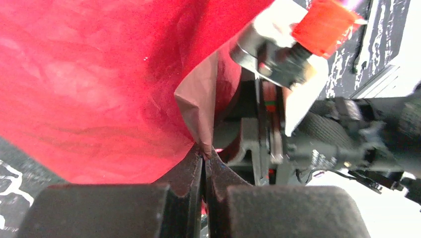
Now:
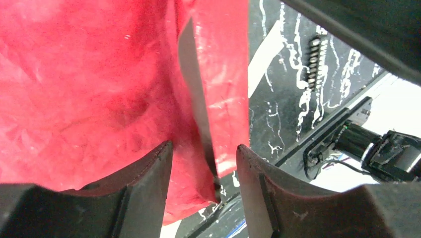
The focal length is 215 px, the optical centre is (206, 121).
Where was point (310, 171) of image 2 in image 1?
[301, 176]
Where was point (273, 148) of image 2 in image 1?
hidden
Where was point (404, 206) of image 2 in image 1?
on the gripper
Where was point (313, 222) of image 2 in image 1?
on the gripper
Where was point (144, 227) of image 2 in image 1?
on the gripper
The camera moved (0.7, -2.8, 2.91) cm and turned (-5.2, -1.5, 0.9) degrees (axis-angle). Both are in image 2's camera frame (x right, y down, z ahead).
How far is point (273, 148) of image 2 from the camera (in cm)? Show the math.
Match in image 1: hidden, so can't triangulate
Estimated depth: about 33.2 cm
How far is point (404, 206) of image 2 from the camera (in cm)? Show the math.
Match in image 1: it moves with the camera, so can't triangulate
Estimated depth: about 3.1 cm
